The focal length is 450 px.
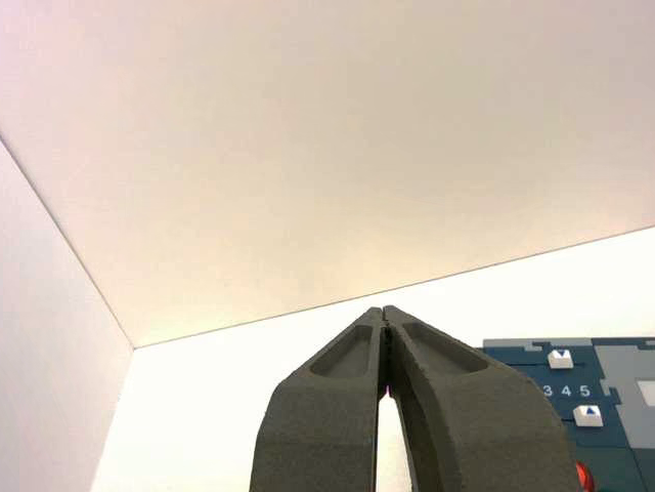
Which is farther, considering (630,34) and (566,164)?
(566,164)

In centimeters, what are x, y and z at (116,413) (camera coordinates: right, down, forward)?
(-25.6, 20.4, 55.0)

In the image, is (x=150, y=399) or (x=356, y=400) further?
(x=150, y=399)

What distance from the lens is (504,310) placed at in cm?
52.8

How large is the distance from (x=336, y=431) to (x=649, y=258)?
0.641 meters

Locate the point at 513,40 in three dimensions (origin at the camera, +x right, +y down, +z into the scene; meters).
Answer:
(0.199, -0.220, 0.463)

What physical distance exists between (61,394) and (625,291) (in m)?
0.651

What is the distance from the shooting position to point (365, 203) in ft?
1.801

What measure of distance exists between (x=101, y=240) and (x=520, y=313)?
0.511 metres

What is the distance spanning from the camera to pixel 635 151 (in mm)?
543

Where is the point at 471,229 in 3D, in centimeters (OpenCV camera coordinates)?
(19.3, -2.3, 58.3)

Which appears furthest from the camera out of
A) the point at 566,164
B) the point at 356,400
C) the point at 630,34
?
the point at 566,164

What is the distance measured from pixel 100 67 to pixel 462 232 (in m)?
0.454

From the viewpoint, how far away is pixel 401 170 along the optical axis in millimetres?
530

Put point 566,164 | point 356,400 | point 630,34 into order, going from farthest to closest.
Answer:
point 566,164 > point 630,34 > point 356,400

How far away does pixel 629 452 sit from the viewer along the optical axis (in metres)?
0.315

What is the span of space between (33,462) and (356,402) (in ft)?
1.539

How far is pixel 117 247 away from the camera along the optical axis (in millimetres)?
554

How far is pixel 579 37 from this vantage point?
465 millimetres

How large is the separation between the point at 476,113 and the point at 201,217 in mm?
346

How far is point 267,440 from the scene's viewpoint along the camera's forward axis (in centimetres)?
7.1

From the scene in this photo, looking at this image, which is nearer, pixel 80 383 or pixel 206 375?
pixel 80 383

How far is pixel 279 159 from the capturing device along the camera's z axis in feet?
1.678
